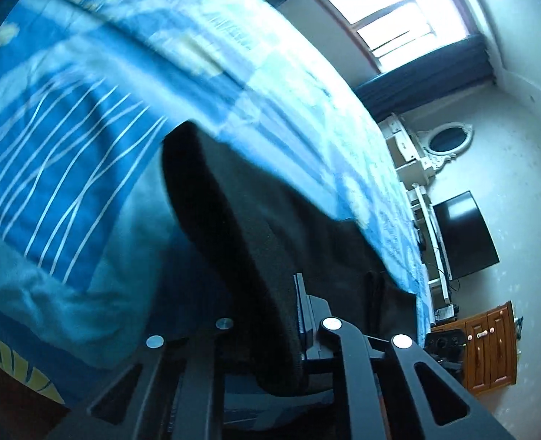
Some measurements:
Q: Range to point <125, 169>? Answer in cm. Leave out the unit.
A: 14.9
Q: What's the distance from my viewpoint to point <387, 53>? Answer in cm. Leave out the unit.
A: 217.9
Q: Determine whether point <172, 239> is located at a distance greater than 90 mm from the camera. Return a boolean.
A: True
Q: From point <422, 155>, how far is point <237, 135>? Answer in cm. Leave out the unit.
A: 283.4
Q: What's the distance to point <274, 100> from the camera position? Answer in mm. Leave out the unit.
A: 389
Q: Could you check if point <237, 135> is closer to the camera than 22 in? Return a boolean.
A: True
